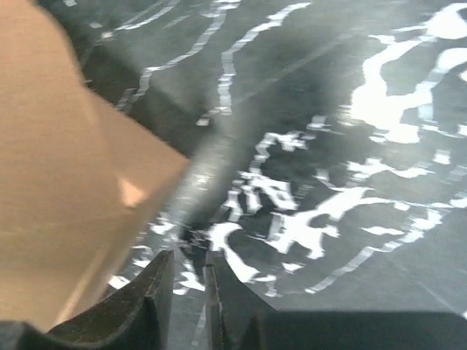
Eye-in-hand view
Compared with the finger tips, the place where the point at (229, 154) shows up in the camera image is higher.
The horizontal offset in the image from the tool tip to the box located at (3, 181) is 3.2 centimetres left.
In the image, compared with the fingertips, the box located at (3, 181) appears higher.
